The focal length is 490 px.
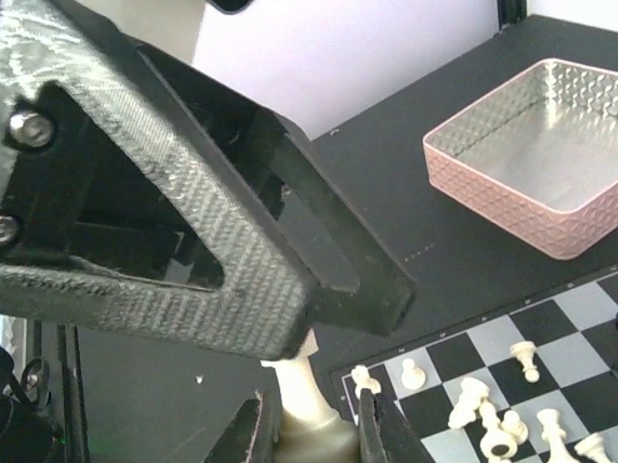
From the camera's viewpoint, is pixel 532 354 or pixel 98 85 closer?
pixel 98 85

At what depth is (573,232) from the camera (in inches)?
14.36

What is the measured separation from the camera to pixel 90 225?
124 mm

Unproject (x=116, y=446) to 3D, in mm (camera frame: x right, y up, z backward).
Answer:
(-160, -178, -394)

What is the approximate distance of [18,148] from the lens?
9.1 centimetres

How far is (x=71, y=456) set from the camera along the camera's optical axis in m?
0.394

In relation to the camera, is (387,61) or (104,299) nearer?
(104,299)

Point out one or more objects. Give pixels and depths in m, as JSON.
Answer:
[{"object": "pink tin", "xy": [568, 153], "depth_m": 0.465}, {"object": "board", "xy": [568, 314], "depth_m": 0.332}, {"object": "table", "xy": [430, 239], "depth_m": 0.448}]

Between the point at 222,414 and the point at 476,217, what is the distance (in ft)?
0.920

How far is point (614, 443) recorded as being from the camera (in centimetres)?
26.6

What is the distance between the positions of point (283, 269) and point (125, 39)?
2.39 inches

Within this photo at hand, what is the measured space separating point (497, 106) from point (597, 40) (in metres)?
0.217

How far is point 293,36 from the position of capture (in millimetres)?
642

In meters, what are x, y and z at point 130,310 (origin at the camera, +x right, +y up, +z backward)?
(-0.032, -0.014, -0.086)

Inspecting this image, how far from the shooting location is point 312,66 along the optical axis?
2.210 feet

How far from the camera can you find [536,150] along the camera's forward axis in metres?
0.483

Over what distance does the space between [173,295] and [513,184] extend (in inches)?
17.11

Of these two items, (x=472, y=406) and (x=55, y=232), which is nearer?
(x=55, y=232)
